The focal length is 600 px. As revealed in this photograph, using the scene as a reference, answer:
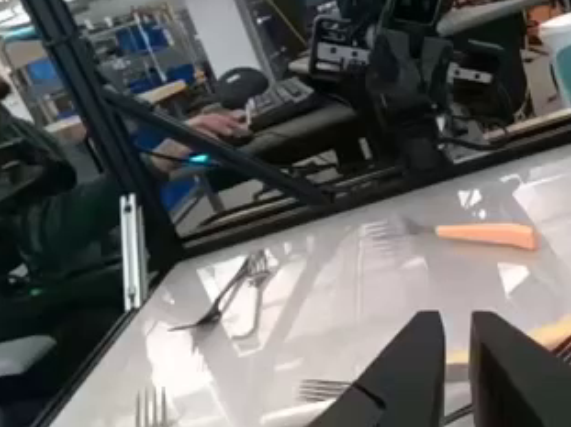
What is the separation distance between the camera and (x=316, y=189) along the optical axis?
0.81 meters

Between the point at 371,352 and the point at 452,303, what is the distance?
0.07 m

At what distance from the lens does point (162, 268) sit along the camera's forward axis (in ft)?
2.69

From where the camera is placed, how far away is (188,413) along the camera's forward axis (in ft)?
1.44

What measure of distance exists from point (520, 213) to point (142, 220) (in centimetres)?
49.1

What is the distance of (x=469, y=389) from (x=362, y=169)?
54.0 centimetres

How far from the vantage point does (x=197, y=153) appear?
90.1 centimetres

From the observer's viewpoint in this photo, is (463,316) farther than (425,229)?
No

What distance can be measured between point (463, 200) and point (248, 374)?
30.7cm

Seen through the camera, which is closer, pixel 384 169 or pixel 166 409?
pixel 166 409

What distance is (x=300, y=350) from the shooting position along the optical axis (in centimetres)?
45.9

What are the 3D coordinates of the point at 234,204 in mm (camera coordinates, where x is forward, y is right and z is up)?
(952, -73, 13)

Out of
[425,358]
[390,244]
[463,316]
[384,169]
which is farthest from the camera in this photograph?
[384,169]

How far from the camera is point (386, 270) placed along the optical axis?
0.54m

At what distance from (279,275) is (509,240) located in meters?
0.24

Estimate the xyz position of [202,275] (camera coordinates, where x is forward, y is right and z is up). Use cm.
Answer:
(71.0, -9.0, -7.2)

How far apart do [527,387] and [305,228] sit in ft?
2.18

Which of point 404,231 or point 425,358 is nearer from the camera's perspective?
point 425,358

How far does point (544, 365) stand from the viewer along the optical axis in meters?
0.07

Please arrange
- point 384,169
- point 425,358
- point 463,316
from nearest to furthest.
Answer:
point 425,358
point 463,316
point 384,169

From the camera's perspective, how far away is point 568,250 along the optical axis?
439 millimetres

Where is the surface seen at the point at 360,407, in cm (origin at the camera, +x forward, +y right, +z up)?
(6.8, 0.9, -2.3)

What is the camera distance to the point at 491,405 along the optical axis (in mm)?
86
